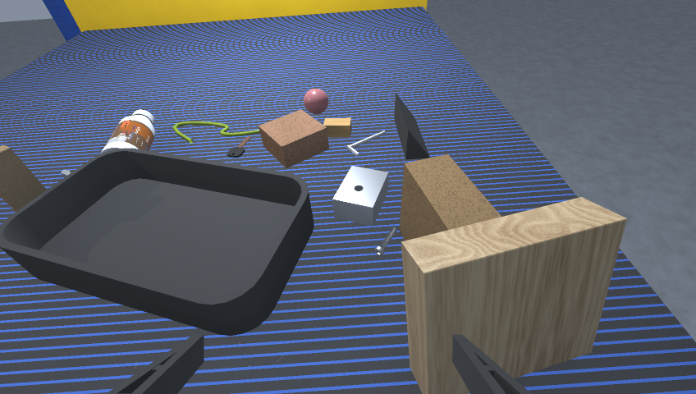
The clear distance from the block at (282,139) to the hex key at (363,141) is 24 mm.
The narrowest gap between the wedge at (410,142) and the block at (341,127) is 67 mm.
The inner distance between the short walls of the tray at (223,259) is 264 mm.
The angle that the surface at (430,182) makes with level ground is 0°.
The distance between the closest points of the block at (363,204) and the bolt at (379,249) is 21 mm.
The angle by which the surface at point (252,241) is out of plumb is 90°.
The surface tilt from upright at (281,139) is 89°.
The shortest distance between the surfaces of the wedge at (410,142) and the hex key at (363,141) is 18 mm.
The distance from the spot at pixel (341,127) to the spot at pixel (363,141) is 38 mm.
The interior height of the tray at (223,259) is 43 mm.
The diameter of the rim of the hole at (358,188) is 10 mm.
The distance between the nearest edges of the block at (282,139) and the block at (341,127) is 12 mm.
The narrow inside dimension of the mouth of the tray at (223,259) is 146 mm.
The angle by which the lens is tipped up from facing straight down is 48°.
